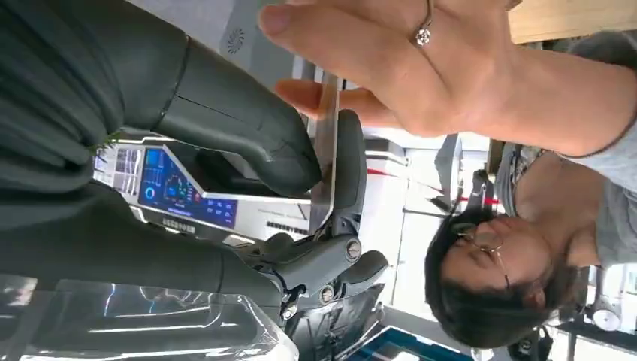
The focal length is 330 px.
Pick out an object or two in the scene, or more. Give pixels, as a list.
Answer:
- card (326, 143)

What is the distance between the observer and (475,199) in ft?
5.731
